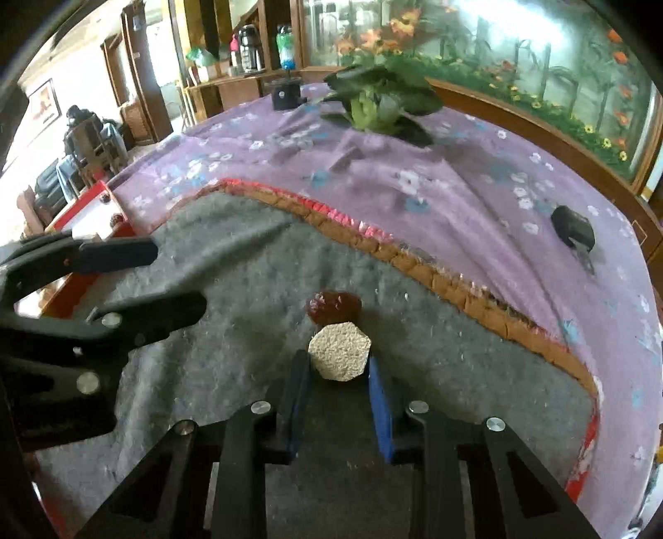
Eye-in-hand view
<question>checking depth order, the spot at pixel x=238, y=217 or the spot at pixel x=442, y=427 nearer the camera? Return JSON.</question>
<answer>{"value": "spot at pixel x=442, y=427"}</answer>
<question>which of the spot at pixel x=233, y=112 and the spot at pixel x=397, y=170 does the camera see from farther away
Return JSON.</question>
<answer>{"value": "spot at pixel x=233, y=112"}</answer>
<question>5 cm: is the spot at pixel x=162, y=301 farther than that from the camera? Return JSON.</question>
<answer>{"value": true}</answer>
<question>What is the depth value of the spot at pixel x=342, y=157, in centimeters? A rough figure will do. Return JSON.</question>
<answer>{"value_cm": 24}</answer>
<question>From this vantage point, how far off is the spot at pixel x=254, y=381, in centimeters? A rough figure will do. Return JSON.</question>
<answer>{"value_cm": 12}</answer>
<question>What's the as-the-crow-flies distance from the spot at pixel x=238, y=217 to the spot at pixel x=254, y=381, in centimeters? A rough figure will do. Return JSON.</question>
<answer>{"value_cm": 13}</answer>
